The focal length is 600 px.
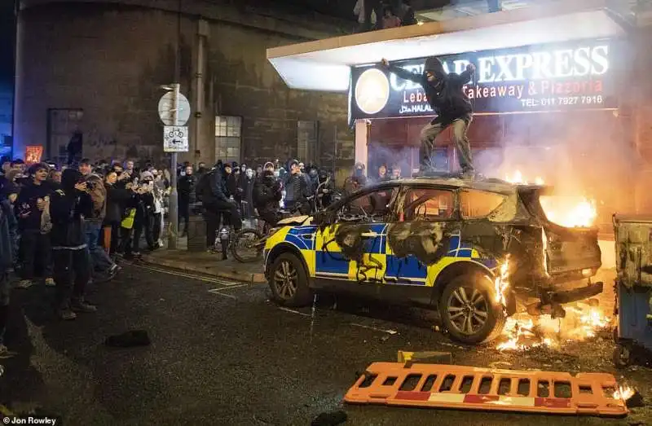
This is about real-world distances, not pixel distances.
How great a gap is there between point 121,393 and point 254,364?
1264 millimetres

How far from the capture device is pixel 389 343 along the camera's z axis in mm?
6383

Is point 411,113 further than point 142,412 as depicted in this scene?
Yes

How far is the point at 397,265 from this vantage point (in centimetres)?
684

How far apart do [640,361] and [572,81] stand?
6.72 meters

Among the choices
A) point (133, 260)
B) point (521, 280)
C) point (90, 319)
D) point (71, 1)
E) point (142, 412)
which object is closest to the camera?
point (142, 412)

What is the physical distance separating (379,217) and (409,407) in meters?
2.96

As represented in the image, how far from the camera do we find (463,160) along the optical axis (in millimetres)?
9273

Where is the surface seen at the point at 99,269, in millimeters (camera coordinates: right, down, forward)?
(-3916, 970, 10305)

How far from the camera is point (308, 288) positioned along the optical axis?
25.3 feet

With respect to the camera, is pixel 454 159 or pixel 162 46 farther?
pixel 162 46

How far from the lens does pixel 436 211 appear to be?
22.5ft

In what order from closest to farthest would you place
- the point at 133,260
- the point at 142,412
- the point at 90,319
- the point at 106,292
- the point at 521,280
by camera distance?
the point at 142,412 → the point at 521,280 → the point at 90,319 → the point at 106,292 → the point at 133,260

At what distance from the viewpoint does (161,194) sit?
1366 centimetres

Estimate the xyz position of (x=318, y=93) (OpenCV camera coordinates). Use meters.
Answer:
(-0.31, -4.78, 23.83)

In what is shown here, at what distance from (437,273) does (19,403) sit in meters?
4.13

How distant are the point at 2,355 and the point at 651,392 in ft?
19.2

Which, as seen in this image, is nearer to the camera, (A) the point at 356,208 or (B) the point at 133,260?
(A) the point at 356,208

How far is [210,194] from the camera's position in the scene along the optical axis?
11.8 meters

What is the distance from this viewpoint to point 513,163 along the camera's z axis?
12.3 meters

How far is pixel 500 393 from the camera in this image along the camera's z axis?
4.84m

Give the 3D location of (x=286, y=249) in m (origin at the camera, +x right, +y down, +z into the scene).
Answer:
(-0.53, 0.49, 7.97)

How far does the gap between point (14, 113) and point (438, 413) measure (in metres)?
19.7
